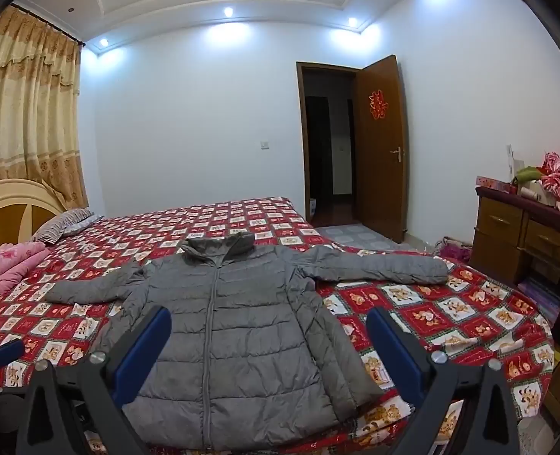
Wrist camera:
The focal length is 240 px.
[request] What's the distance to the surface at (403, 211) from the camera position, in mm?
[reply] 2115 mm
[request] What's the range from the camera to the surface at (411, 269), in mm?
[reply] 501 mm
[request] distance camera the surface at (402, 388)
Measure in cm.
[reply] 6.9 cm
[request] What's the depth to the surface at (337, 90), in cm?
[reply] 291.9 cm
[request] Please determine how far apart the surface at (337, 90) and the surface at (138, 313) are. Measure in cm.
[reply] 351.1 cm
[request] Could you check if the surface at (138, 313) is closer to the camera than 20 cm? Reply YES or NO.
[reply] NO
